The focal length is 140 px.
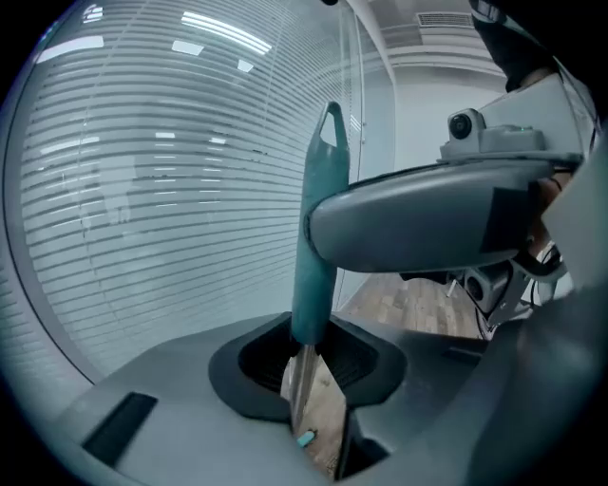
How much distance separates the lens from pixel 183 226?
22.6cm

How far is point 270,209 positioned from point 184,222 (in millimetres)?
203

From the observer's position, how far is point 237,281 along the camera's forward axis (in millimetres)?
338

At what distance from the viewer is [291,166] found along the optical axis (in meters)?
0.381

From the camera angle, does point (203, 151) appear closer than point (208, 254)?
Yes

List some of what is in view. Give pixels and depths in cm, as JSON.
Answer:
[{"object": "handle", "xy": [317, 280], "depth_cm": 8.1}]

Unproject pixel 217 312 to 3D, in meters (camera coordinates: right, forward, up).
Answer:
(-0.223, 0.307, -0.177)

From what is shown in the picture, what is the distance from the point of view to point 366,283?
139.3 cm

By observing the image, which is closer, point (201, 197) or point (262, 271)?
point (201, 197)

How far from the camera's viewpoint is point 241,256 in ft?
1.100

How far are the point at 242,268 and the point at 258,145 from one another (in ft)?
1.003

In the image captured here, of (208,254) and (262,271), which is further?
(262,271)

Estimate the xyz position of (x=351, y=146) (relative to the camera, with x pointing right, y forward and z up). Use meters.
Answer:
(0.223, 0.594, 0.462)

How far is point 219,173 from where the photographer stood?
0.835 ft

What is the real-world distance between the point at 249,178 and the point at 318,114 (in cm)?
35.3

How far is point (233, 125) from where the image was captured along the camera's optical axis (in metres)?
0.234

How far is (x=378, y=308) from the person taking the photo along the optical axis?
1.031 metres

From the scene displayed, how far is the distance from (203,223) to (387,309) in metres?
1.287
